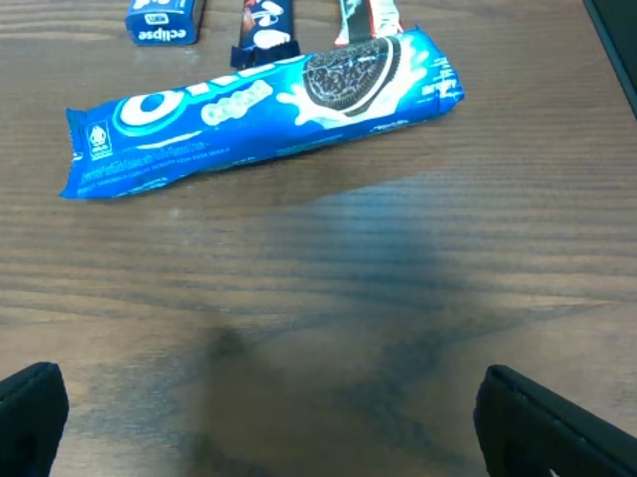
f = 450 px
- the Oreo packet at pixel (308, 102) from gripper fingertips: 13.3 cm
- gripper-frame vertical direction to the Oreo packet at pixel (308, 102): up
